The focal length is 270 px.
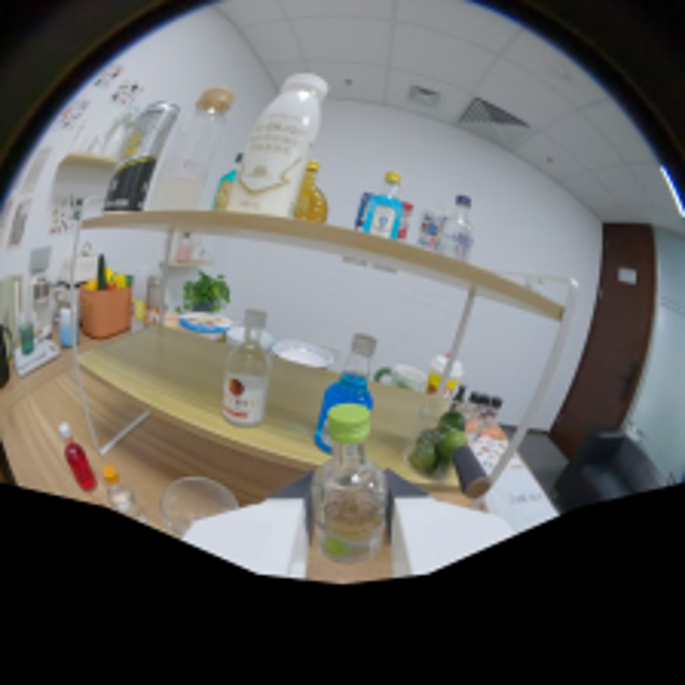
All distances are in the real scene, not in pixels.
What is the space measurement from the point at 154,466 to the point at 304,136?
432 mm

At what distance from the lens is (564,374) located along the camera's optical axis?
6.702 feet

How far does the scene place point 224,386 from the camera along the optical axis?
0.205 meters

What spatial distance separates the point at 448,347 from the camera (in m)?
2.046

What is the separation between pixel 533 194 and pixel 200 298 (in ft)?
8.969

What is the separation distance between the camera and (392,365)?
211.7cm

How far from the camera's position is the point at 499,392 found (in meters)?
2.132

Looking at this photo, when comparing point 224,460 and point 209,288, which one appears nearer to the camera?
point 224,460

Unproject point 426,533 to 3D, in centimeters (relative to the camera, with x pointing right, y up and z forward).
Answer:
(2.7, -6.2, 6.8)

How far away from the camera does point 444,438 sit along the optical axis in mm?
197

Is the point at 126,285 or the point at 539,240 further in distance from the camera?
the point at 539,240

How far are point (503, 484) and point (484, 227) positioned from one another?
1999 mm

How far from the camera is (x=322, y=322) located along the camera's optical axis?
2.056 metres

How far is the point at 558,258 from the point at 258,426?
2706mm

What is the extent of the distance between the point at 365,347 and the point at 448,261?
0.281ft

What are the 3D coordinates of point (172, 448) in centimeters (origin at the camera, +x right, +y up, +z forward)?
(-26.6, -16.3, 33.3)

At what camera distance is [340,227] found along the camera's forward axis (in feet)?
0.479

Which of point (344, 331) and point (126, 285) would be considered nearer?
point (126, 285)

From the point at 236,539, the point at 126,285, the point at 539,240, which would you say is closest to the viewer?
the point at 236,539

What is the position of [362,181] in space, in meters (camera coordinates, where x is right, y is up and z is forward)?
(0.148, 1.222, 1.741)

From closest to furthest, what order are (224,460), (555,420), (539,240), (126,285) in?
(224,460)
(126,285)
(539,240)
(555,420)

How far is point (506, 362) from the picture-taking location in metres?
2.050

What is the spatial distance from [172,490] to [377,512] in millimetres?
155
